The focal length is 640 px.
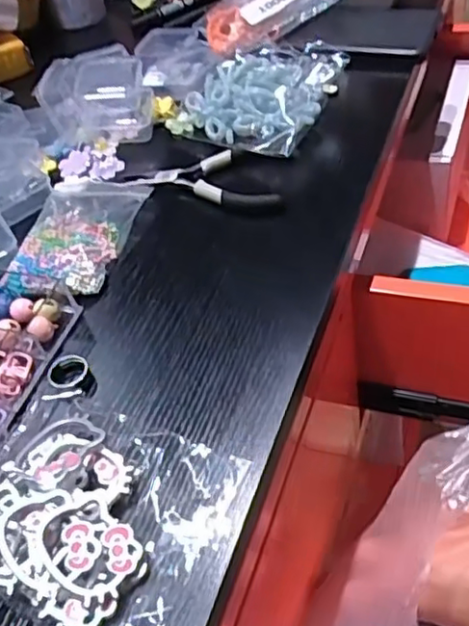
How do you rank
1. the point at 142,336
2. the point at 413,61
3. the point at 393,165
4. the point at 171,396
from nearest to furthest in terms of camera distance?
the point at 171,396 < the point at 142,336 < the point at 413,61 < the point at 393,165

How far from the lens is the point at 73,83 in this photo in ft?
1.591

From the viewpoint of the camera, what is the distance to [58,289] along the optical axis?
36.3cm

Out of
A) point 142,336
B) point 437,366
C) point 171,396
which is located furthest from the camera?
point 437,366

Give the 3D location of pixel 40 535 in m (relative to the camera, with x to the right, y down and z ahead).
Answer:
(-0.075, 0.087, 0.250)

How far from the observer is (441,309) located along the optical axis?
15.57 inches

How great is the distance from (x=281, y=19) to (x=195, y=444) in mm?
368

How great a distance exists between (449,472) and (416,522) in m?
0.078

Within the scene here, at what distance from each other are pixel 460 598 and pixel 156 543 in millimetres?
176

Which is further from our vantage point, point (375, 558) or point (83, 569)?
point (375, 558)

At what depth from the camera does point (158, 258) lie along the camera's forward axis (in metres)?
0.390

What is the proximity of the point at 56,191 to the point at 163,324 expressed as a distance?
0.141m

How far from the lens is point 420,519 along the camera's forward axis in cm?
37.9

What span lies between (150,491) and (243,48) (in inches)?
14.74

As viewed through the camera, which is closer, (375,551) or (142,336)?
(142,336)

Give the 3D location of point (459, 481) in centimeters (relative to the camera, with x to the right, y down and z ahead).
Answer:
(11.1, 8.3, 30.9)

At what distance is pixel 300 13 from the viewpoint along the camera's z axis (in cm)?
50.6

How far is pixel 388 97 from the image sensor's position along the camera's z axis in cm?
52.3

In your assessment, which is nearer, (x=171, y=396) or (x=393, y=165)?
(x=171, y=396)

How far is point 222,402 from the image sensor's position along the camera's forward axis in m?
0.305

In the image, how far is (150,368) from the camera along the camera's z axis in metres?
0.328

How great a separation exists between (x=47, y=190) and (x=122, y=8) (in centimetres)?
30.4

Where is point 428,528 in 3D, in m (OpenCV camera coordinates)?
(0.114, 0.127, 0.370)
